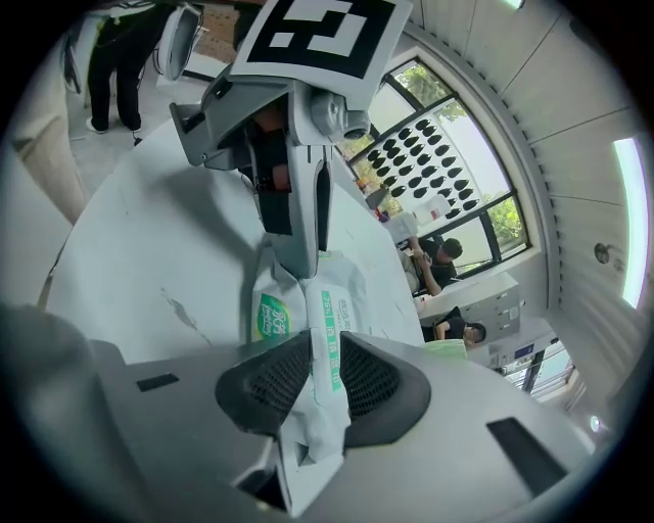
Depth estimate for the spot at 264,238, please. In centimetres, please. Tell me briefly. In this image, the depth of the spot at 264,238 is roughly 14.4 centimetres.
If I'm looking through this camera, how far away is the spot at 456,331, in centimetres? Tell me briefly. The spot at 456,331 appears at a camera distance of 133.2 centimetres.
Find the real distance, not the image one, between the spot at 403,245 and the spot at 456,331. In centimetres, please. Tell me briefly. The Euclidean distance from the spot at 403,245 to the spot at 456,331 measures 129.7 centimetres.
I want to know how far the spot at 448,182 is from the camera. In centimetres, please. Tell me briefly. The range from the camera to the spot at 448,182 is 181.3 centimetres.
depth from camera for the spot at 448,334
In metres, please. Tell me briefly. The depth of the spot at 448,334 is 1.349 metres.
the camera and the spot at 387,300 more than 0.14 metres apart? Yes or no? yes
